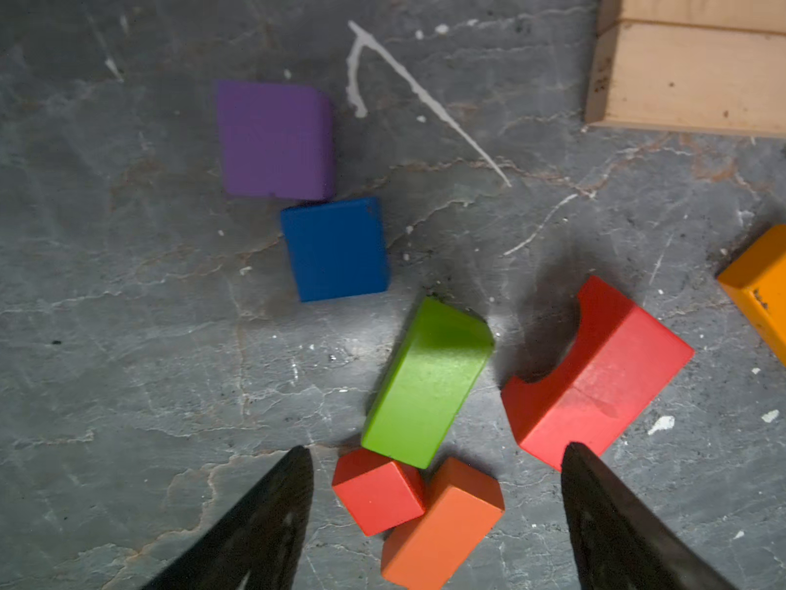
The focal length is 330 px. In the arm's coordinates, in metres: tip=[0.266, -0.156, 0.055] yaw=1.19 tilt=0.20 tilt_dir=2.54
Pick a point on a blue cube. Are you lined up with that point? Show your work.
Blue cube: at (332, 232)
Going straight down, the gripper lands at: (430, 399)
Offset right in the image ≈ -0.030 m
Offset up in the image ≈ 0.060 m
Image right, in the arm's axes = (cos(yaw), sin(yaw)) = (cos(1.19), sin(1.19)) = (0.372, 0.928)
Image up, in the arm's axes = (-sin(yaw), cos(yaw)) = (-0.928, 0.372)
Move = offset right * image right + offset up * image up = -0.030 * (0.372, 0.928) + 0.060 * (-0.928, 0.372) = (-0.067, -0.006) m
Target = tip + move = (0.266, -0.156) + (-0.067, -0.006) = (0.199, -0.162) m
Distance to move = sqrt((-0.067)^2 + (-0.006)^2) = 0.067 m
Lined up (within 0.02 m)? 0.067 >= 0.02, so no
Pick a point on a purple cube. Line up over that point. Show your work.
Purple cube: at (276, 119)
Going straight down, the gripper lands at: (430, 399)
Offset right in the image ≈ -0.044 m
Offset up in the image ≈ 0.090 m
Image right, in the arm's axes = (cos(yaw), sin(yaw)) = (cos(1.19), sin(1.19)) = (0.372, 0.928)
Image up, in the arm's axes = (-sin(yaw), cos(yaw)) = (-0.928, 0.372)
Move = offset right * image right + offset up * image up = -0.044 * (0.372, 0.928) + 0.090 * (-0.928, 0.372) = (-0.100, -0.007) m
Target = tip + move = (0.266, -0.156) + (-0.100, -0.007) = (0.166, -0.163) m
Distance to move = sqrt((-0.100)^2 + (-0.007)^2) = 0.100 m
Lined up before the move (within 0.02 m)? 0.100 >= 0.02, so no
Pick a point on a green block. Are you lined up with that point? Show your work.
Green block: at (446, 347)
Going straight down, the gripper lands at: (430, 399)
Offset right in the image ≈ 0.006 m
Offset up in the image ≈ 0.020 m
Image right, in the arm's axes = (cos(yaw), sin(yaw)) = (cos(1.19), sin(1.19)) = (0.372, 0.928)
Image up, in the arm's axes = (-sin(yaw), cos(yaw)) = (-0.928, 0.372)
Move = offset right * image right + offset up * image up = 0.006 * (0.372, 0.928) + 0.020 * (-0.928, 0.372) = (-0.016, 0.013) m
Target = tip + move = (0.266, -0.156) + (-0.016, 0.013) = (0.250, -0.143) m
Distance to move = sqrt((-0.016)^2 + 0.013^2) = 0.021 m
Lined up (within 0.02 m)? 0.021 >= 0.02, so no
